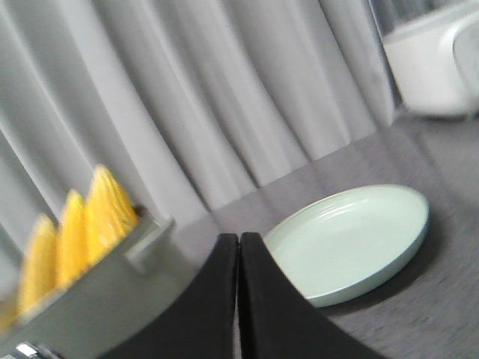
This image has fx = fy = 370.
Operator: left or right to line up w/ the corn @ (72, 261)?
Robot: Left.
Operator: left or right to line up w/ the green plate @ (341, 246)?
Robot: Right.
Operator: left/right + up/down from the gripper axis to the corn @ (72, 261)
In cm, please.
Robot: Left 20.6 centimeters, down 20.4 centimeters.
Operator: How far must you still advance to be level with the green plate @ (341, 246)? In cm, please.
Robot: About 23.9 centimeters.
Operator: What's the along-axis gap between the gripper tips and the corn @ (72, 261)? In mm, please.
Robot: About 292 millimeters.
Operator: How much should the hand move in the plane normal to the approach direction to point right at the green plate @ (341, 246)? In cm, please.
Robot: Right 11.0 centimeters, down 15.1 centimeters.
